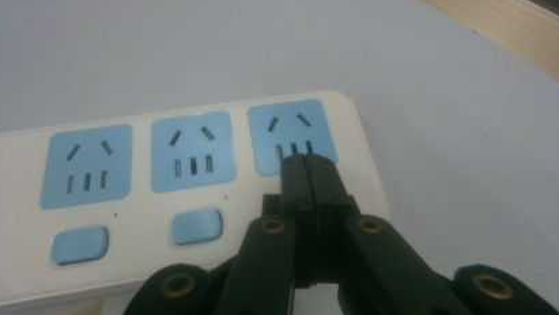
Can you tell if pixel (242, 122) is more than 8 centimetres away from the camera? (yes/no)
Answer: yes
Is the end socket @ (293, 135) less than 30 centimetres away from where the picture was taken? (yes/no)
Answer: yes
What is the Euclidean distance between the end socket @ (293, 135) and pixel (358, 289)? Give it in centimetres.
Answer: 7.6
